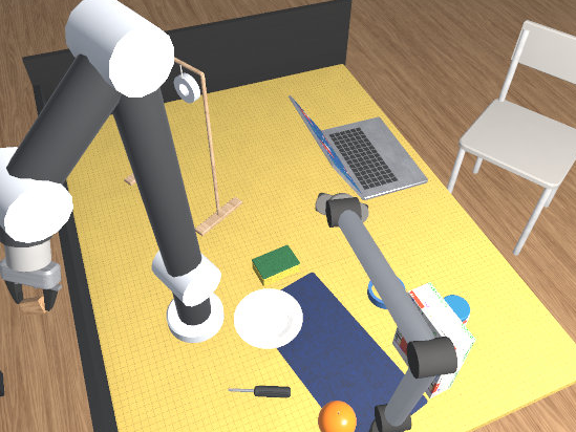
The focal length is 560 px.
[INFO] the laptop located at (366, 156) camera range: 1.72 metres.
[INFO] pixel (87, 224) camera depth: 1.54 metres.
[INFO] the sponge located at (275, 265) camera range: 1.41 metres.
[INFO] pixel (182, 87)/pixel (338, 414) farther from lens: Pixel (182, 87).
[INFO] more distant: the screwdriver located at (268, 391) or pixel (413, 180): Pixel (413, 180).
[INFO] viewer distance to pixel (20, 163): 0.79 metres.
[INFO] depth of pixel (503, 241): 2.57 metres.
